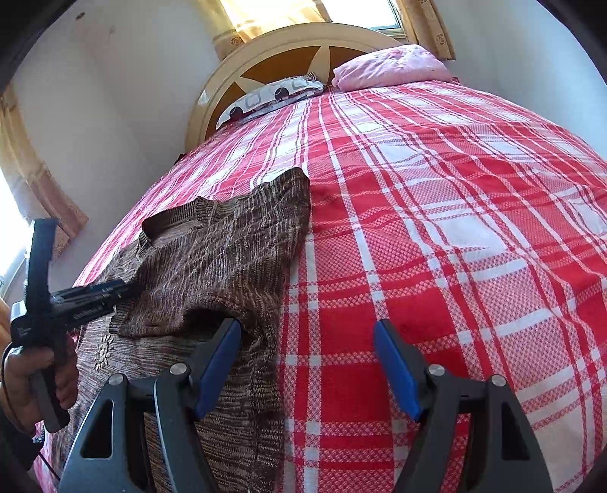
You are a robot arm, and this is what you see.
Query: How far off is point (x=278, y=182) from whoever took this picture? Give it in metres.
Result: 0.231 metres
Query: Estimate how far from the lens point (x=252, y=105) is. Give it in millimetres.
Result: 1024 millimetres
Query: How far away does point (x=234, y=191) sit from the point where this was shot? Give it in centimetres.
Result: 34.2 centimetres
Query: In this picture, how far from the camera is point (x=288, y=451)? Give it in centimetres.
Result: 8.3 centimetres
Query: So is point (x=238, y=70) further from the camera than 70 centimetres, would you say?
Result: yes
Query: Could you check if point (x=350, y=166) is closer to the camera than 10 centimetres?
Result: no
